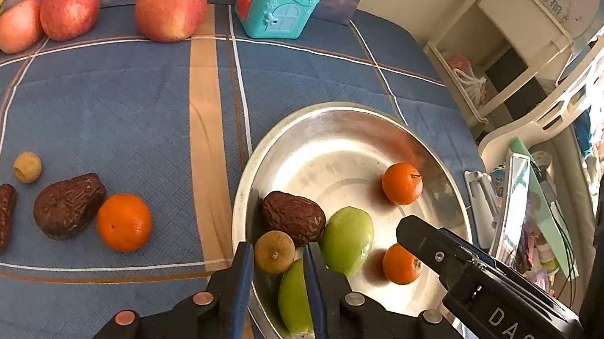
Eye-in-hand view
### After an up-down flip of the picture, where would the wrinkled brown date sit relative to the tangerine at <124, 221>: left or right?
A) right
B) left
A) right

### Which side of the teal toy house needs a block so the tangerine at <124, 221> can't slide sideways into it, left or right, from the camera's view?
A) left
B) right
A) left

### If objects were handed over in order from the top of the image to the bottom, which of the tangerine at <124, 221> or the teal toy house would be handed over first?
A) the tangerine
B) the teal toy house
B) the teal toy house

